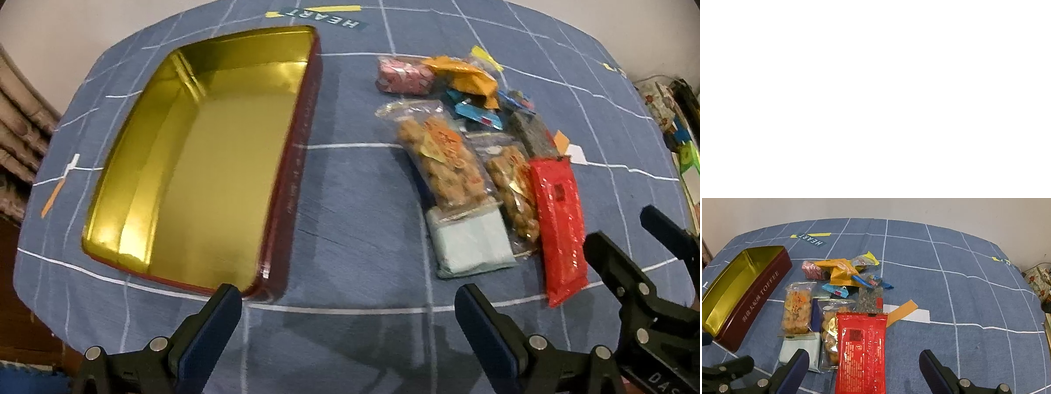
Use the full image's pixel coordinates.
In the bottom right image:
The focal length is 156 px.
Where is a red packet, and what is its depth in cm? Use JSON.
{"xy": [863, 354], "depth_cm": 16.4}
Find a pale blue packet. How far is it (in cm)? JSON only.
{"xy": [790, 346], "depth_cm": 18.2}
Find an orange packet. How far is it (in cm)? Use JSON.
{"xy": [840, 273], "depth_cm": 22.0}
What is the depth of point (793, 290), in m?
0.221
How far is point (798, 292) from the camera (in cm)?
21.6
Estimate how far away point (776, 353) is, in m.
0.192
